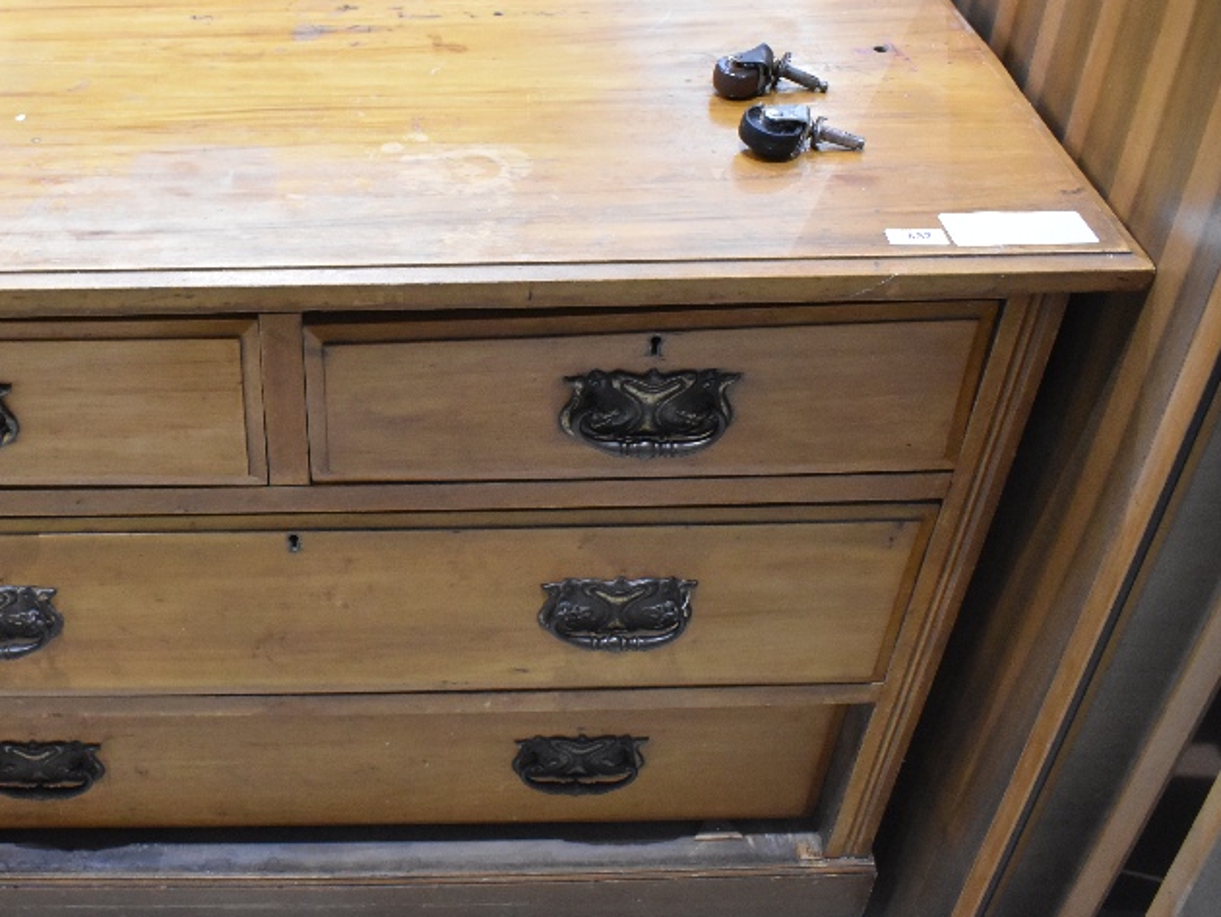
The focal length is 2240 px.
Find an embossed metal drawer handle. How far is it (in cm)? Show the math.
Pixel: (650, 410)
Opposite edges: (559, 413), (731, 408)
Span in the image = √((731 - 559)² + (413 - 408)²) = 172 px
Real span ≈ 11.5 cm
Depth = focal length · real span / span in the image = 2240 · 11.5 / 172 = 149.8 cm
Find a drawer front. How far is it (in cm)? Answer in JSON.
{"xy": [295, 611], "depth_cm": 163.8}
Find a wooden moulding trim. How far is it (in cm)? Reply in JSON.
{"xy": [287, 287], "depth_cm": 139.7}
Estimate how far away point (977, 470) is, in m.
1.528
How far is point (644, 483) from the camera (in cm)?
154.7
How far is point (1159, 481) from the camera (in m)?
1.394
